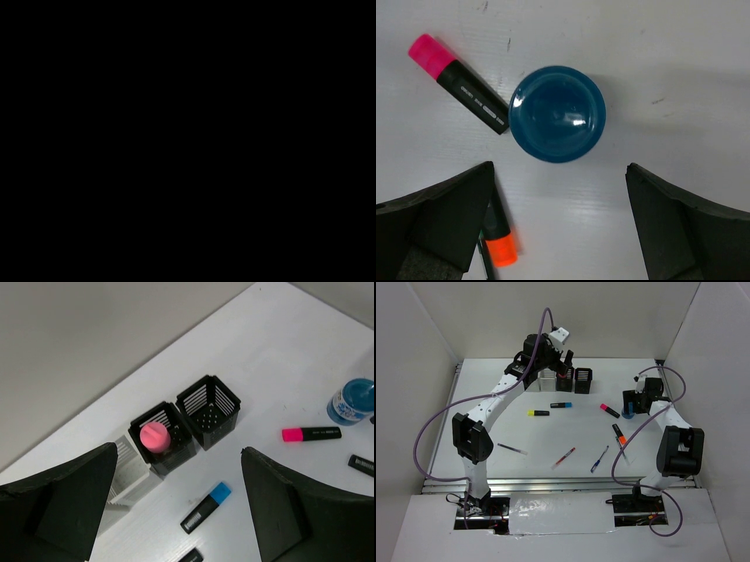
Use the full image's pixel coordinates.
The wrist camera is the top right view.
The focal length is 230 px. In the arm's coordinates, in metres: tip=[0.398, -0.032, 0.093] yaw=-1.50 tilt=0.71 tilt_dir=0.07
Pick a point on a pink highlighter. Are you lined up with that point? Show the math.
Pink highlighter: pixel (457, 84)
Spot straight below the gripper: (559, 164)
Error right in the image ≈ -0.090 m
Error up in the image ≈ 0.058 m
Image right, in the arm's axes = (cos(yaw), sin(yaw)) = (cos(-1.50), sin(-1.50)) = (0.071, -0.997)
Image up, in the arm's axes = (-sin(yaw), cos(yaw)) = (0.997, 0.071)
Move = error right × image right + error up × image up = -0.090 × (0.071, -0.997) + 0.058 × (0.997, 0.071) = (0.051, 0.094) m
Target = tip + move = (0.398, -0.032) + (0.051, 0.094) = (0.449, 0.062) m
Distance to move = √(0.051² + 0.094²) = 0.107 m
Lined up (within 0.02 m)? 0.107 ≥ 0.02, so no
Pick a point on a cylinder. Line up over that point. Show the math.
Cylinder: pixel (557, 114)
Spot straight below the gripper: (559, 164)
Error right in the image ≈ -0.002 m
Error up in the image ≈ 0.035 m
Image right, in the arm's axes = (cos(yaw), sin(yaw)) = (cos(-1.50), sin(-1.50)) = (0.071, -0.997)
Image up, in the arm's axes = (-sin(yaw), cos(yaw)) = (0.997, 0.071)
Move = error right × image right + error up × image up = -0.002 × (0.071, -0.997) + 0.035 × (0.997, 0.071) = (0.035, 0.004) m
Target = tip + move = (0.398, -0.032) + (0.035, 0.004) = (0.433, -0.028) m
Distance to move = √(0.035² + 0.004²) = 0.035 m
Lined up before moving (within 0.02 m)? 0.035 ≥ 0.02, so no
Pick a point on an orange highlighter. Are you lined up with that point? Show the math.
Orange highlighter: pixel (500, 242)
Spot straight below the gripper: (559, 164)
Error right in the image ≈ -0.062 m
Error up in the image ≈ -0.096 m
Image right, in the arm's axes = (cos(yaw), sin(yaw)) = (cos(-1.50), sin(-1.50)) = (0.071, -0.997)
Image up, in the arm's axes = (-sin(yaw), cos(yaw)) = (0.997, 0.071)
Move = error right × image right + error up × image up = -0.062 × (0.071, -0.997) + (-0.096) × (0.997, 0.071) = (-0.100, 0.055) m
Target = tip + move = (0.398, -0.032) + (-0.100, 0.055) = (0.298, 0.023) m
Distance to move = √((-0.100)² + 0.055²) = 0.114 m
Lined up (within 0.02 m)? 0.114 ≥ 0.02, so no
